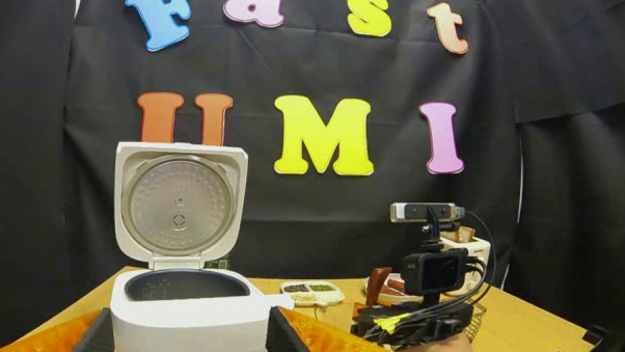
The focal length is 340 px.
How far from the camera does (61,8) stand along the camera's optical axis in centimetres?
73.9

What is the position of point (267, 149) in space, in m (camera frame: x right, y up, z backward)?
(-0.147, 0.100, -1.078)

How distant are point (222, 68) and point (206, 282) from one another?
32.78 inches

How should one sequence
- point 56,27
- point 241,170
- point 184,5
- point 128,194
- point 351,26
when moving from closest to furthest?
point 128,194
point 241,170
point 56,27
point 184,5
point 351,26

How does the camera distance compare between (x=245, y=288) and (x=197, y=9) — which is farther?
(x=197, y=9)

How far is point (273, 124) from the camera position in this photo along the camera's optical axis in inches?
42.90

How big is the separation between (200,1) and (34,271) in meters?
1.220

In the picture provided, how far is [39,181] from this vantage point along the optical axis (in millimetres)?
737

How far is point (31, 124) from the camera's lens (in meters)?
0.692

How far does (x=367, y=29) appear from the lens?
117.8cm

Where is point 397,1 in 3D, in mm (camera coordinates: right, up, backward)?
(431, 819, -1222)

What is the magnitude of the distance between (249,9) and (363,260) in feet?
3.586

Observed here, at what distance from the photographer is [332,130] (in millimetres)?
1134

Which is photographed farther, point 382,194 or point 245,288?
point 382,194

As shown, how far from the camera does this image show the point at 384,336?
33.1 centimetres

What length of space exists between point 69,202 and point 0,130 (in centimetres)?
37.3

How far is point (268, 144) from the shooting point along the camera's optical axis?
108.0 cm
